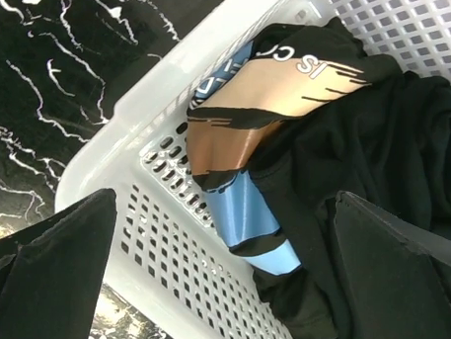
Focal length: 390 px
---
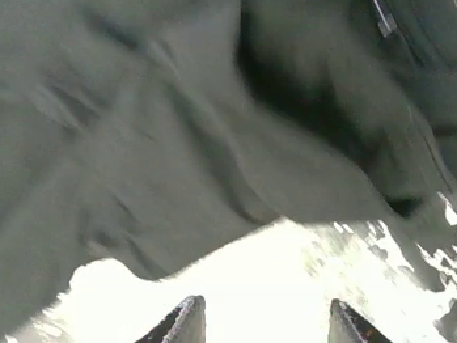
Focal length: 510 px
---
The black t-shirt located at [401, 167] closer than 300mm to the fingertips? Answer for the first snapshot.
Yes.
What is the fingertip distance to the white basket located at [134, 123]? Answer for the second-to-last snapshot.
Approx. 58mm.
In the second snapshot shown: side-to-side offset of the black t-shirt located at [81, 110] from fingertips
Left 108mm.
